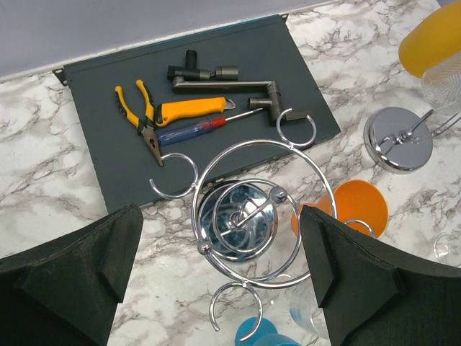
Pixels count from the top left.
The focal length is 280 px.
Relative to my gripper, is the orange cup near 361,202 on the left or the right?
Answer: Right, judging by the image.
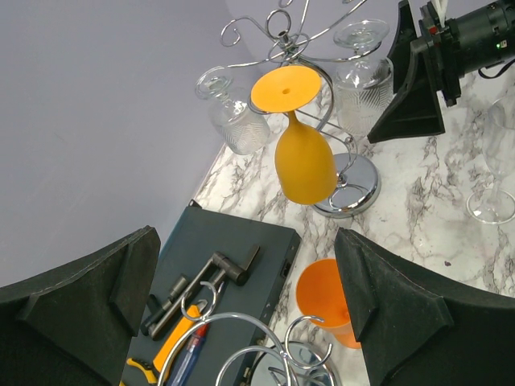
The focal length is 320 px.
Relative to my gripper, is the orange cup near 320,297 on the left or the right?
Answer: Right, judging by the image.
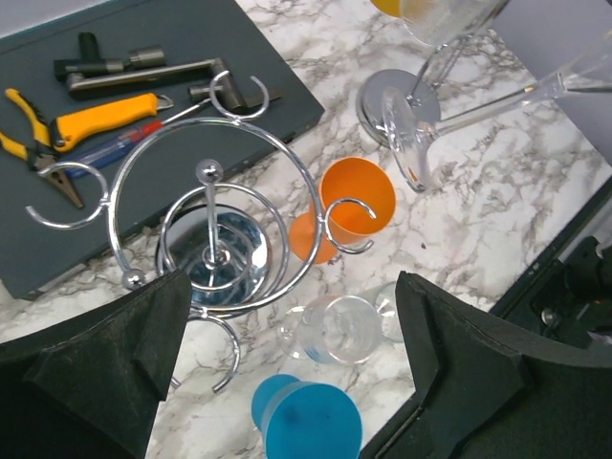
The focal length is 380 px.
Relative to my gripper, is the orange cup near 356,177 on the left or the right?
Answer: Right, judging by the image.
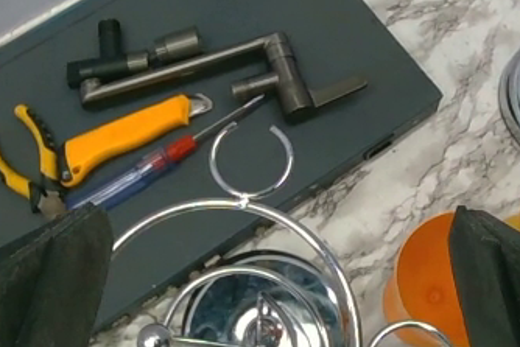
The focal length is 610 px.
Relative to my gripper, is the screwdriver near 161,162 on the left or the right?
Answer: Left, judging by the image.
